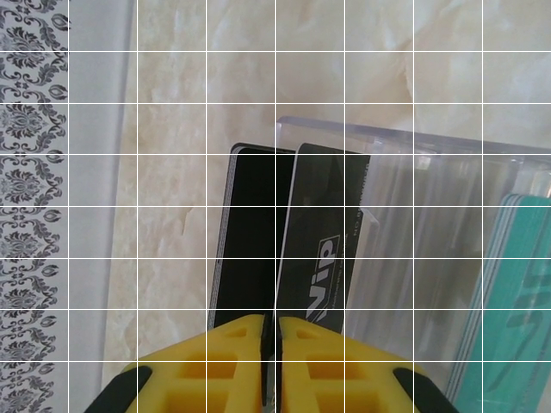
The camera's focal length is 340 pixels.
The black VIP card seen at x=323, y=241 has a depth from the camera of 103 millimeters.
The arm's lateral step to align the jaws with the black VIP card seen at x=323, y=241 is 15 millimeters to the right.
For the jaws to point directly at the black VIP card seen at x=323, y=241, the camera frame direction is up.
